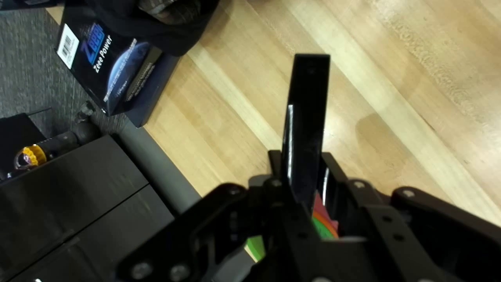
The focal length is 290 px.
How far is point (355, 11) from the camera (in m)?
0.25
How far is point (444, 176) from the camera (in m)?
0.27
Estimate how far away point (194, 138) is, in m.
0.43
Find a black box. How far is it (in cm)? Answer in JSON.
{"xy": [105, 63], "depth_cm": 37.0}
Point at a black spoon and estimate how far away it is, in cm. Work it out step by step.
Pixel: (307, 113)
Endpoints: (284, 130), (323, 135)
Apparent size = √((323 - 284)² + (135 - 130)²) = 39 px
Physical size ≈ 2.1 cm
Depth = focal length · physical size / apparent size = 290 · 2.1 / 39 = 15.6 cm
